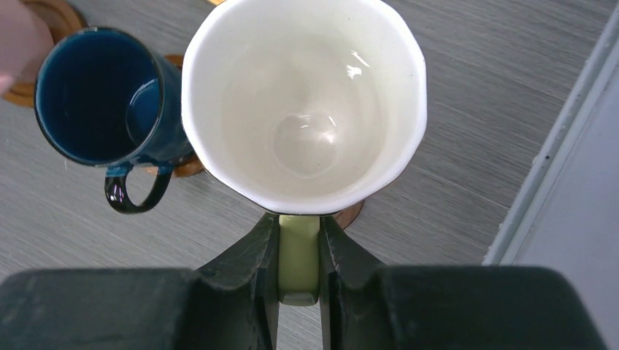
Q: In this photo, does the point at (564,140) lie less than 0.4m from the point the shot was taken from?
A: Yep
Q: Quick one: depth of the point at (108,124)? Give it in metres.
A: It's roughly 0.253m from the lens.
